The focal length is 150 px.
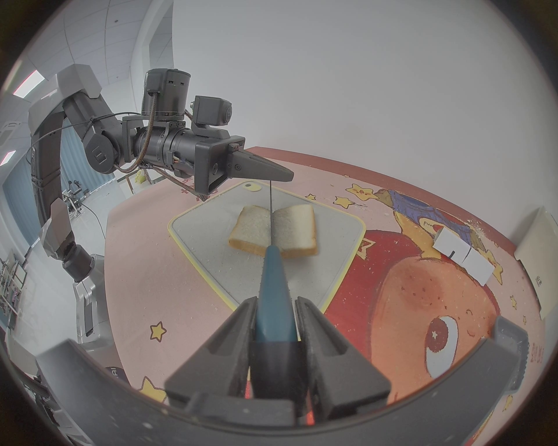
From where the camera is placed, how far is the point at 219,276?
0.487 feet

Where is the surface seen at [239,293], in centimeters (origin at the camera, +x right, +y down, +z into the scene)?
(-3.8, 6.9, 13.4)

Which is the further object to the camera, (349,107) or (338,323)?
(349,107)

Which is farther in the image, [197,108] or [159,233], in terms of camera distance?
[159,233]

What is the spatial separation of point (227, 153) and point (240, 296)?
147 millimetres

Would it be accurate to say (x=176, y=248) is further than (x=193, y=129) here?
Yes

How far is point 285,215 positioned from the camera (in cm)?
20.1

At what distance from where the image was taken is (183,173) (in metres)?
0.152

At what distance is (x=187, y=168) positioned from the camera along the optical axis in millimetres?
144

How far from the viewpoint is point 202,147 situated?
115 mm

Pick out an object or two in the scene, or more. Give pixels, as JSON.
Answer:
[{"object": "knife", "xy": [272, 278]}]

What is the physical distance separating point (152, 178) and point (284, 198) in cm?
274.1

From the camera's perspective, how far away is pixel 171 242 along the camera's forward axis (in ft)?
0.621

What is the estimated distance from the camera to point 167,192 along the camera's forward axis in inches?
12.63

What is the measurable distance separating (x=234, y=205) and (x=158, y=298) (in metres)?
0.177

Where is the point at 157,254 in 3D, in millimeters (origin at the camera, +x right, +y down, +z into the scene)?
(-166, 45, 171)

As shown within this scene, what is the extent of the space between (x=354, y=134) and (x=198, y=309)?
49.7 cm

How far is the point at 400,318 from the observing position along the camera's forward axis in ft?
0.339
